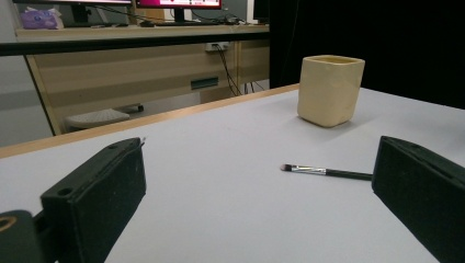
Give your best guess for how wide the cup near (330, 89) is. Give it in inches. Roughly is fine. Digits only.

4

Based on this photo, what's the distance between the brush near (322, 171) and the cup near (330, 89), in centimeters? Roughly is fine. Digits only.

15

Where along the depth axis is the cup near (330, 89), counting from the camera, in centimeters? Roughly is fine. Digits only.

38

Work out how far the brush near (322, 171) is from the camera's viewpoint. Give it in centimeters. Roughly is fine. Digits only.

30

